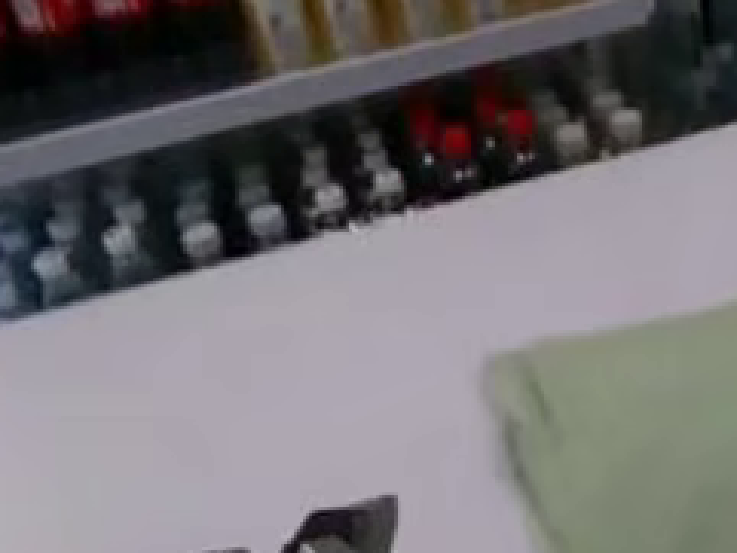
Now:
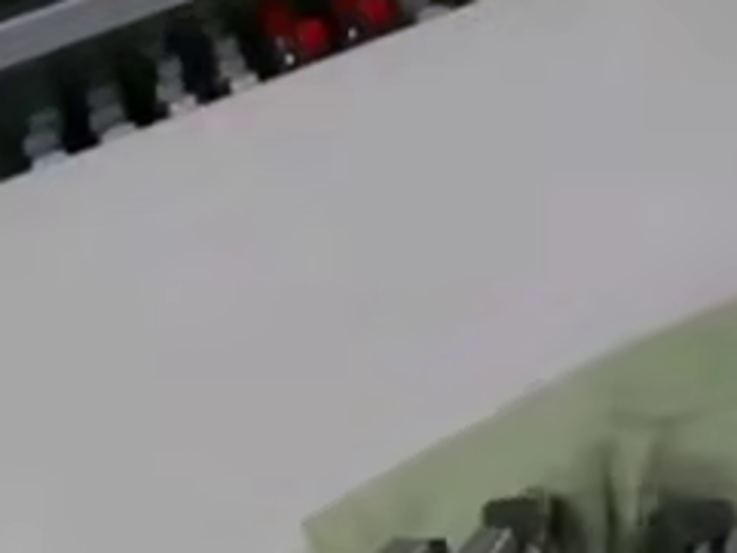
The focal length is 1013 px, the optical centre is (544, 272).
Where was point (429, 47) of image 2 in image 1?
[615, 179]
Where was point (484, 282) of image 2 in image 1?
[686, 413]
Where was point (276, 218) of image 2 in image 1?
[481, 327]
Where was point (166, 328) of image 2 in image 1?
[384, 420]
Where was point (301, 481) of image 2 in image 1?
out of view
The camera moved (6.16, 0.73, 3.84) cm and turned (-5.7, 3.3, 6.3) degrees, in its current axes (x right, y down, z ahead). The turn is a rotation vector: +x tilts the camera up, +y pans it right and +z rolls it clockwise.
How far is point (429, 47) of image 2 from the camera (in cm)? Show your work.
Match in image 1: (615, 179)
Lens distortion: small
Corrected for the turn = (615, 179) rotated by (5.7, -3.3, -6.3) degrees = (541, 72)
Disparity in x = 541 - 429 = 112 px
Pixels from centre = 541 - 544 = -3 px
Depth = (focal length × move right - pixels from centre × move ahead) / disparity = (1013 × 6.16 - (-3) × 3.84) / 112 = (6240.08 - (-11.52)) / 112 = 6251.6 / 112 = 55.8 cm
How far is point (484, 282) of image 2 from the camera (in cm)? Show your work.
Match in image 1: (686, 413)
Lens distortion: small
Corrected for the turn = (686, 413) rotated by (5.7, -3.3, -6.3) degrees = (635, 298)
Disparity in x = 635 - 484 = 151 px
Pixels from centre = 635 - 544 = 91 px
Depth = (focal length × move right - pixels from centre × move ahead) / disparity = (1013 × 6.16 - 91 × 3.84) / 151 = (6240.08 - 349.44) / 151 = 5890.64 / 151 = 39.0 cm
